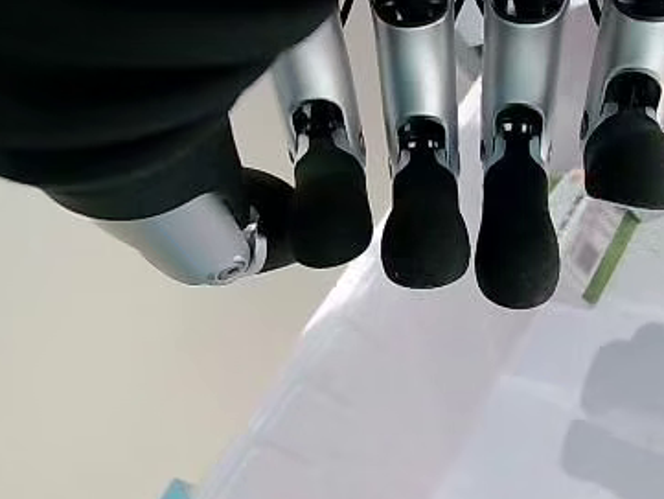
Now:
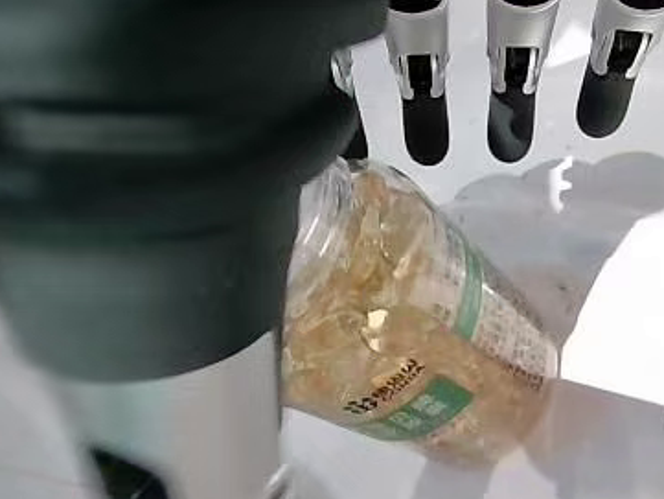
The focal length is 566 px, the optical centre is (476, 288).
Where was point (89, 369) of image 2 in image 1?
moved
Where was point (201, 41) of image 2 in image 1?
on the gripper
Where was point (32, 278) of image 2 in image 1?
moved
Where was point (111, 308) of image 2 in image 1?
moved
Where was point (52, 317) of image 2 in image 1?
moved
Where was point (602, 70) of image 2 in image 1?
moved
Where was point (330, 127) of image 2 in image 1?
on the gripper
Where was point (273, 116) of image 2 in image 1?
on the gripper
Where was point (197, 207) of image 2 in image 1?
on the gripper
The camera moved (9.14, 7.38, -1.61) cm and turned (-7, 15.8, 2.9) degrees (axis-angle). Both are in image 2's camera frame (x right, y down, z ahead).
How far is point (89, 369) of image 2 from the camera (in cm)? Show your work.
In image 1: it moved, so can't triangulate
Estimated depth ~ 5.7 cm
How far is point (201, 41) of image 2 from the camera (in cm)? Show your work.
In image 1: it moves with the camera, so can't triangulate
Estimated depth ~ 4.5 cm
